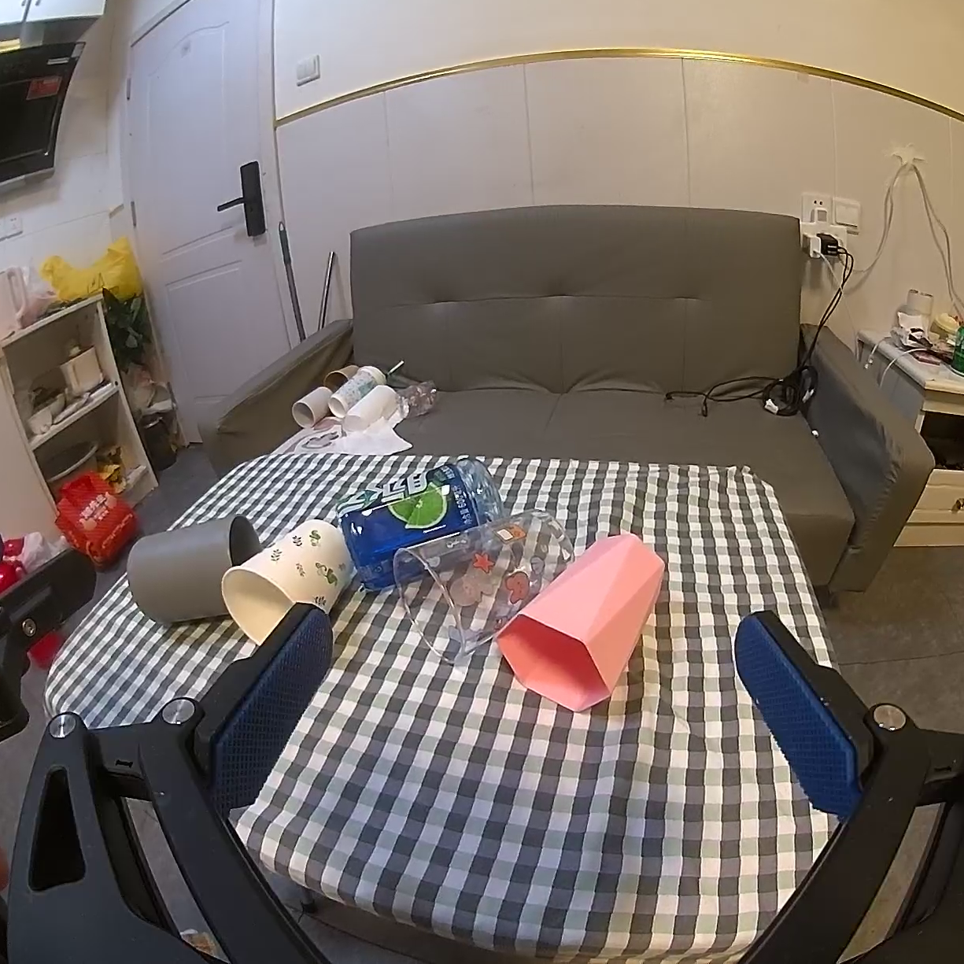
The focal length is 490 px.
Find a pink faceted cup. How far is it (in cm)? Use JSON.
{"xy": [584, 618], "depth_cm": 22.5}
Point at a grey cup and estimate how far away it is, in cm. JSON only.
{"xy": [179, 575], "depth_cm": 26.4}
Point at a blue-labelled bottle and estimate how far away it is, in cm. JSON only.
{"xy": [415, 516], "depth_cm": 31.1}
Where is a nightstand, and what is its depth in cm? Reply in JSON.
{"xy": [954, 445], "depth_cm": 84.9}
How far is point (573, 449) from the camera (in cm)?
91.1
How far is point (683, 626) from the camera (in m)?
0.286
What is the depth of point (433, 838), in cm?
17.5
